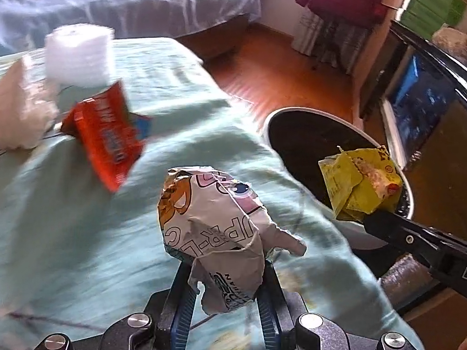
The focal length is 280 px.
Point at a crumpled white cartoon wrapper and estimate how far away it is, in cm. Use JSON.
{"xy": [212, 226], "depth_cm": 9.4}
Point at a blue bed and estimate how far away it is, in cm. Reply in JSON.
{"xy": [78, 3], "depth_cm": 45.1}
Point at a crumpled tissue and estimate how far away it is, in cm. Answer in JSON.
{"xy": [16, 113], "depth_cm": 15.5}
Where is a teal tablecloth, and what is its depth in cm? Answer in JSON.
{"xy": [55, 263], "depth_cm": 13.1}
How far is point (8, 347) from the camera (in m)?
0.093
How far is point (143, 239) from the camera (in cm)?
15.6
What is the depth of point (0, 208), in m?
0.141
